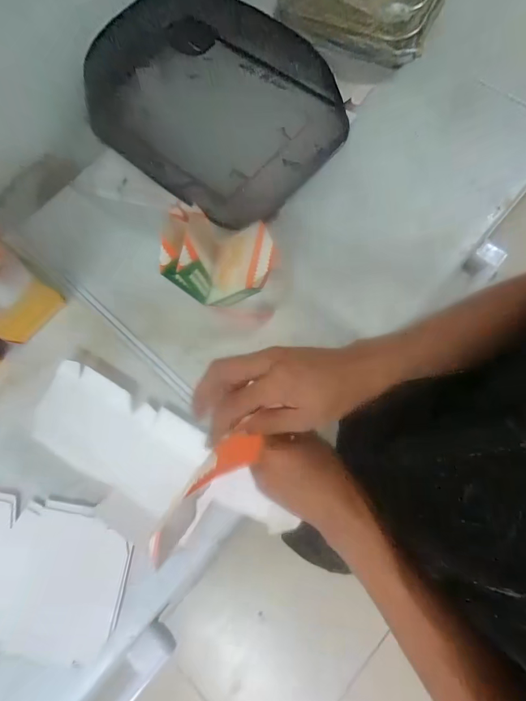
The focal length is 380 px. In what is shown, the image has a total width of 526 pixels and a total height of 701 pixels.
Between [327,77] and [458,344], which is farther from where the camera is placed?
[327,77]

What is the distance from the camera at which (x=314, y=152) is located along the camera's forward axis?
0.684 meters

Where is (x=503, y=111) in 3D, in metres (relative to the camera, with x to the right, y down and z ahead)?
(0.435, -0.433, 0.690)

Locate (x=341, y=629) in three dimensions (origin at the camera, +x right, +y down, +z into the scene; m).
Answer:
(0.260, 0.925, 1.262)

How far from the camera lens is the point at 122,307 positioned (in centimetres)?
63.3

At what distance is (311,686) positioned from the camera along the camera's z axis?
4.053ft

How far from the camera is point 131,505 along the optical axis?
55.7 cm

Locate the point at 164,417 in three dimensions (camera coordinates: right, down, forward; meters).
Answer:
(-0.150, 0.102, 0.581)

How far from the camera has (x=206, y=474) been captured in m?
0.263

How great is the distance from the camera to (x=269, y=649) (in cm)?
124.3

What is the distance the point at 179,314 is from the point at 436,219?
1.590ft

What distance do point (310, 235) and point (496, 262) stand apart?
320 mm

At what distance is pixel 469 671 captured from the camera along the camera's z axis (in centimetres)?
28.0

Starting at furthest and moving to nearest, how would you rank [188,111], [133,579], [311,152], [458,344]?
[188,111]
[311,152]
[133,579]
[458,344]

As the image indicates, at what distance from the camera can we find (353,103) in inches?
27.82

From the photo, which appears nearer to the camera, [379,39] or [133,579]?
[133,579]

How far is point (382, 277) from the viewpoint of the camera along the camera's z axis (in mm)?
641

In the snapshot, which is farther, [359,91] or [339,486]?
[359,91]

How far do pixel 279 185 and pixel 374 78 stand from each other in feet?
1.006

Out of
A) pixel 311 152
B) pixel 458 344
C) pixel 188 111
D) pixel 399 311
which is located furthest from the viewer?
pixel 188 111

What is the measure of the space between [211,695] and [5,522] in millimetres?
1067

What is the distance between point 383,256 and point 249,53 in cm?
47.1

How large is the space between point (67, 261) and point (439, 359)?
1.957ft
